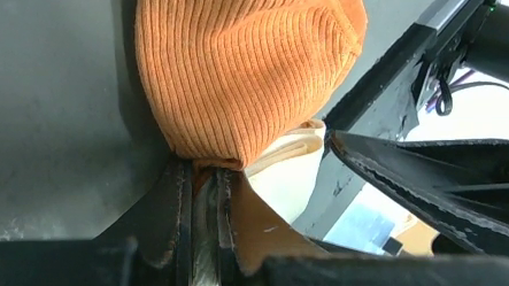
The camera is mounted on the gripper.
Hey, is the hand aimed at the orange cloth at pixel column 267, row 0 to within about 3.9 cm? No
